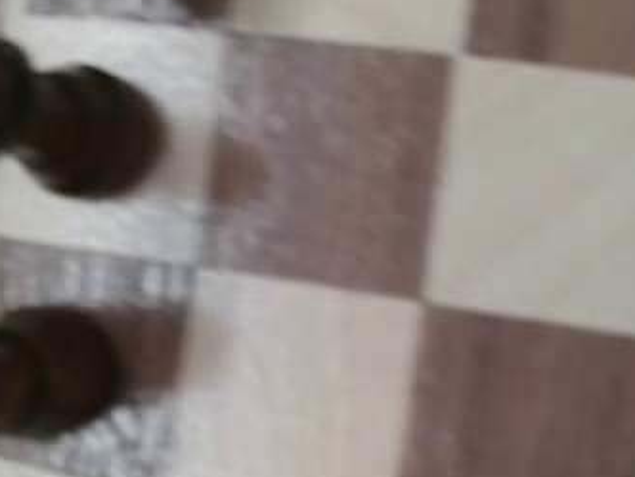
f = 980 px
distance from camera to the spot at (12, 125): 95 millimeters
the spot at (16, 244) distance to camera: 130 millimeters
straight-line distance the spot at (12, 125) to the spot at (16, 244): 39 millimeters
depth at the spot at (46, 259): 129 millimeters
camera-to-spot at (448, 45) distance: 120 millimeters
